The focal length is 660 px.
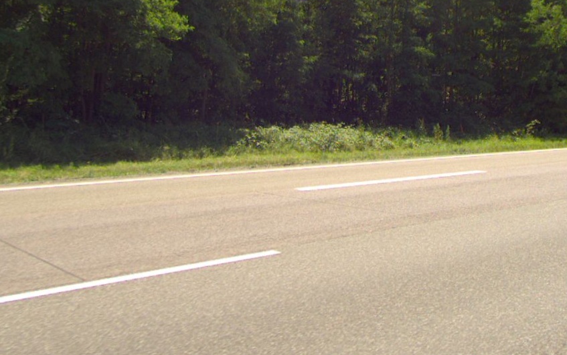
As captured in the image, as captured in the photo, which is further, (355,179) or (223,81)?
(223,81)

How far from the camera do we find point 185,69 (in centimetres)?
2313

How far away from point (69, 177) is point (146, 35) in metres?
10.9

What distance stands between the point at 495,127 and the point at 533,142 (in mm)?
5810

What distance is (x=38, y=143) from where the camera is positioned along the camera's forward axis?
17332 millimetres

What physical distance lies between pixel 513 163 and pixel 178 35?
13355 mm

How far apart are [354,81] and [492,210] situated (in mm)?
25972

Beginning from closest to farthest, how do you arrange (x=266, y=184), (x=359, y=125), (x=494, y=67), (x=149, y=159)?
(x=266, y=184), (x=149, y=159), (x=359, y=125), (x=494, y=67)

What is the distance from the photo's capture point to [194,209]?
972cm

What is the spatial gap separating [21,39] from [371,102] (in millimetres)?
20368

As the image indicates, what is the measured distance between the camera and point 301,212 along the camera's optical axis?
9.40 meters

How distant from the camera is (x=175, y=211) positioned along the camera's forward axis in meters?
9.43

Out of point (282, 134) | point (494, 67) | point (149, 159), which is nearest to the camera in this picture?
point (149, 159)

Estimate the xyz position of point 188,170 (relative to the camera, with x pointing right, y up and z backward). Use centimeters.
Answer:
(-221, 16, -1553)

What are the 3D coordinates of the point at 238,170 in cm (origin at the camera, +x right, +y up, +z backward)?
(-105, 17, -1561)

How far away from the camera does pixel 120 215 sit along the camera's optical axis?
9103 mm

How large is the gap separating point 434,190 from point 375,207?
2296mm

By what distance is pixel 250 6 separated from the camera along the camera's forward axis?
81.4ft

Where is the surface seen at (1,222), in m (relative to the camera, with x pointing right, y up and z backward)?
(-3.58, -0.54, -8.49)

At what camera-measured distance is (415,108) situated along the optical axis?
112 feet

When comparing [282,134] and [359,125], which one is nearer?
[282,134]

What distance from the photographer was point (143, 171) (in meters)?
15.7

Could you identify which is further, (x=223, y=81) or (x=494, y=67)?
(x=494, y=67)
